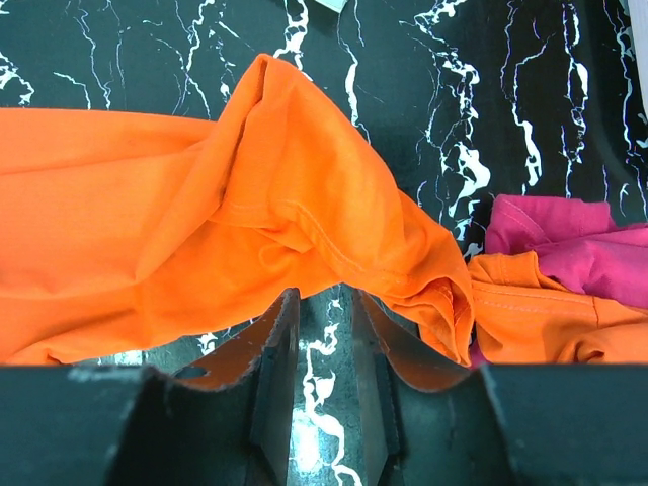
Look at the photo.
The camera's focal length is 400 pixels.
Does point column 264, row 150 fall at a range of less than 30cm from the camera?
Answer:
yes
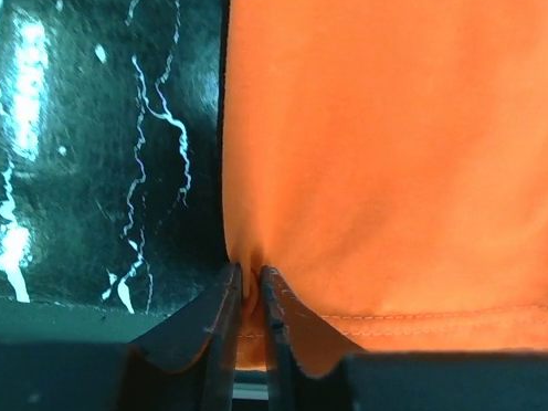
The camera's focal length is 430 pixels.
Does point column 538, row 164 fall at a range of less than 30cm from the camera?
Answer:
yes
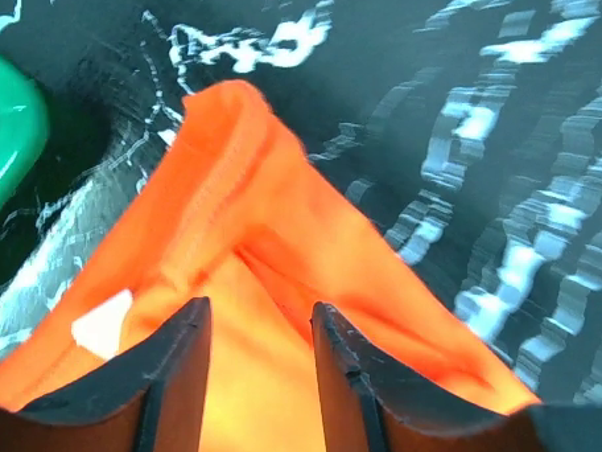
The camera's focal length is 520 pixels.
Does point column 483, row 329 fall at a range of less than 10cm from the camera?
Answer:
no
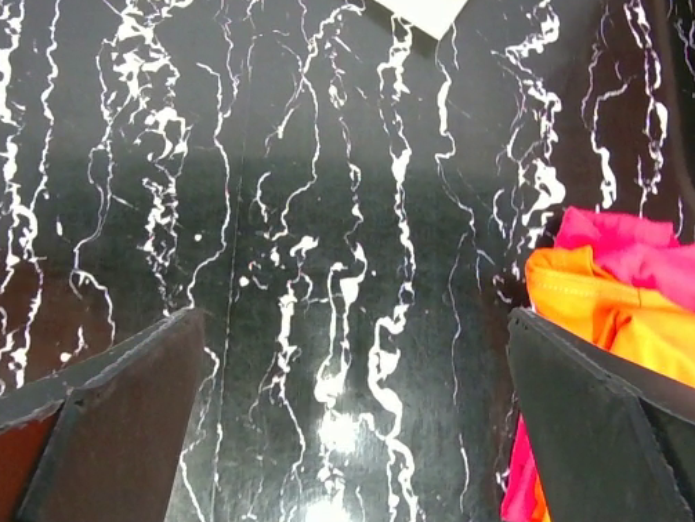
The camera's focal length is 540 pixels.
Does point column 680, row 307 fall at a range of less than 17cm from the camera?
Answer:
no
